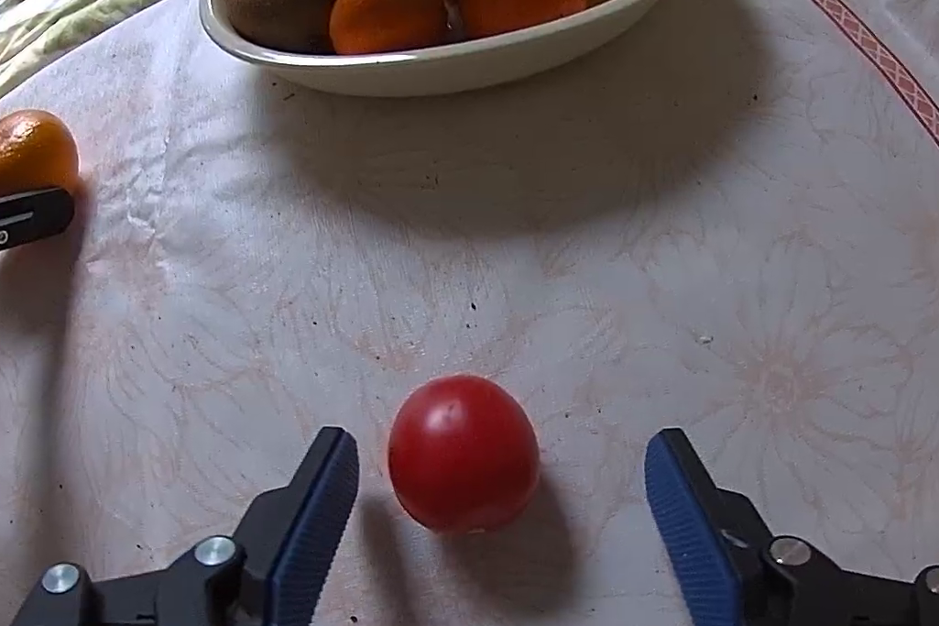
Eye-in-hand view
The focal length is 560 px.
How broad is the tomato? Answer in inches. Tell me briefly.
Answer: Roughly 1.2 inches.
